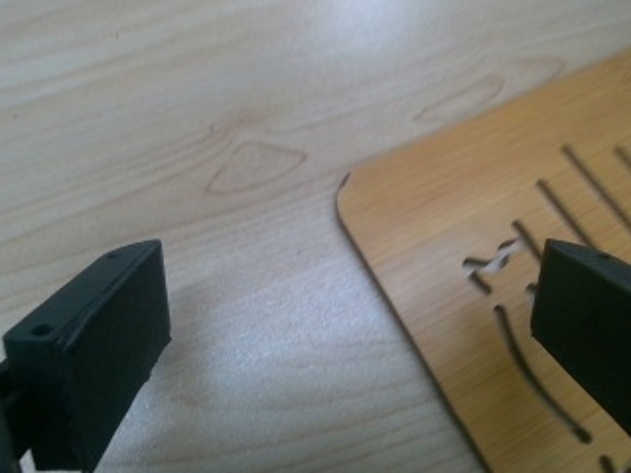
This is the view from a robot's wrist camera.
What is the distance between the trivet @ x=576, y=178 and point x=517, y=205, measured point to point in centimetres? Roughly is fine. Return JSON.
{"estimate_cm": 2}
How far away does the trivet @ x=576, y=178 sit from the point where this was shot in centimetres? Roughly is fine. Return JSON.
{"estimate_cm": 13}
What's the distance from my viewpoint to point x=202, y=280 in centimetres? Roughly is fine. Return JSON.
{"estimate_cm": 11}
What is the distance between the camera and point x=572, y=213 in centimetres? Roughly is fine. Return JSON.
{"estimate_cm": 12}
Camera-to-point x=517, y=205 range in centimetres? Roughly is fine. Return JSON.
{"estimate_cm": 12}
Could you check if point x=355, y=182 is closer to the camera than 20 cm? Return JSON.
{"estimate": true}
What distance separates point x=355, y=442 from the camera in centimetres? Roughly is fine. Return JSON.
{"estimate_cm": 10}
